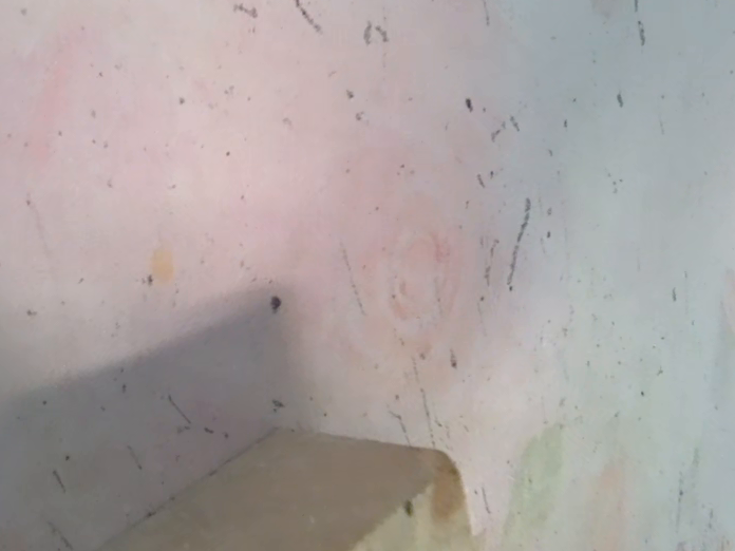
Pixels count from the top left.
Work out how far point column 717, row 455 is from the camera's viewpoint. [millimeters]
419
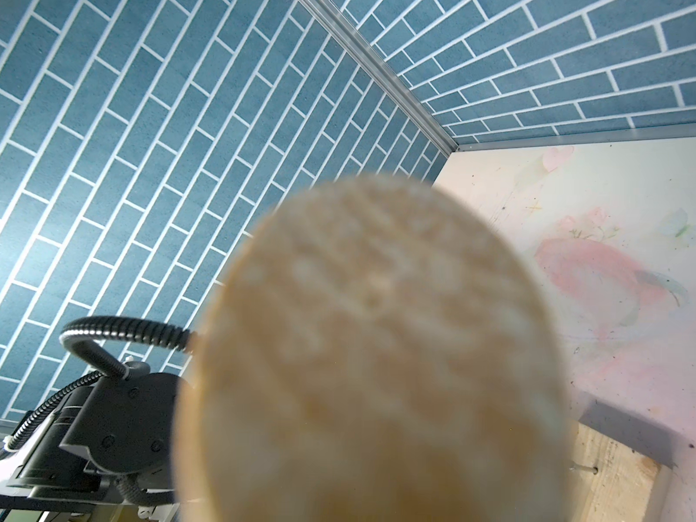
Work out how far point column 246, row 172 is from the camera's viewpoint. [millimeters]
700
